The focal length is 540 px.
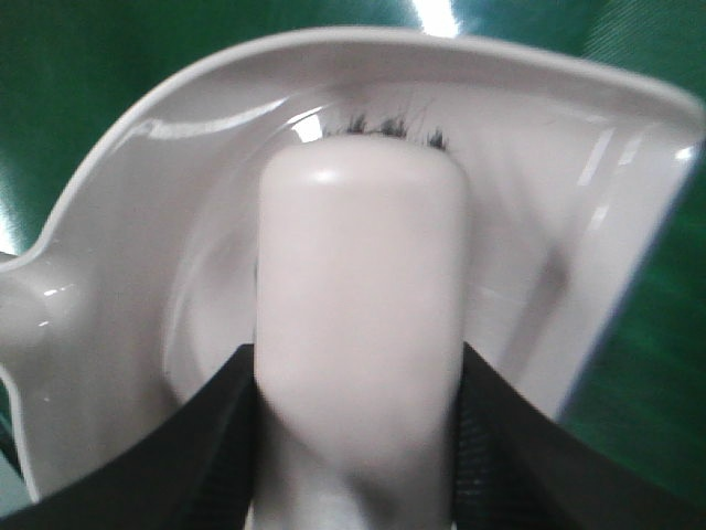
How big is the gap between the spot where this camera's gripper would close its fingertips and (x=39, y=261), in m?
0.08

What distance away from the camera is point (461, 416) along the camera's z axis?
0.11m

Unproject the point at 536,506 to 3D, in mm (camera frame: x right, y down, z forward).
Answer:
(25, 36, 76)

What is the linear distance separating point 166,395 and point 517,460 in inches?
7.11

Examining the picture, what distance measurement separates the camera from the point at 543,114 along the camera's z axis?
16.8 centimetres

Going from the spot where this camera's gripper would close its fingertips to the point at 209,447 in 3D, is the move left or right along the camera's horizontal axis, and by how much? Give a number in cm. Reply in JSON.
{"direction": "left", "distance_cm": 2.2}

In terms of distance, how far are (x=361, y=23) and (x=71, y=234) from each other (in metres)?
0.11

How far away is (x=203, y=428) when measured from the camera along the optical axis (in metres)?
0.09

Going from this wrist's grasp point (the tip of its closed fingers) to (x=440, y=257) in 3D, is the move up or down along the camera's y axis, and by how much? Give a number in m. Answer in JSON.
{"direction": "up", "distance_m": 0.028}

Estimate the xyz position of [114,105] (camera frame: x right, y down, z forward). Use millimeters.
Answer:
(-92, -55, 211)

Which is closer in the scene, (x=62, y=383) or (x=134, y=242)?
(x=62, y=383)

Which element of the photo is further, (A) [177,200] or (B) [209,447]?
(A) [177,200]

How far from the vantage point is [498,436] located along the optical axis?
0.09m

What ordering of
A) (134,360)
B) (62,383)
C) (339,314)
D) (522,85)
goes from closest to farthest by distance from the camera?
(339,314) < (62,383) < (522,85) < (134,360)

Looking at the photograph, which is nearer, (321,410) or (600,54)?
(321,410)

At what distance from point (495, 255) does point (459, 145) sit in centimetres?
5.0

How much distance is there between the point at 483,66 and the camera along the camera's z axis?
164 mm

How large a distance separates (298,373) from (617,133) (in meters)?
0.14

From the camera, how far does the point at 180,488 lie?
7.1 cm

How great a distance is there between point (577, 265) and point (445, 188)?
115 mm

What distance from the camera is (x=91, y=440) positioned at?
0.517 feet

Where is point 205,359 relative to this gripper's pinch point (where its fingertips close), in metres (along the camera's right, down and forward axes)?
(-0.054, 0.011, 0.079)

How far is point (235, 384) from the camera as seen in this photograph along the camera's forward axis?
101mm

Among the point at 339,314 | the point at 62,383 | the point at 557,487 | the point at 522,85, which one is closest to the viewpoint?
the point at 557,487

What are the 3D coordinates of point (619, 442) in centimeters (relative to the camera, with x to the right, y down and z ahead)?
(9.6, 7.0, 20.0)

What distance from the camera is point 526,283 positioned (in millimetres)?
203
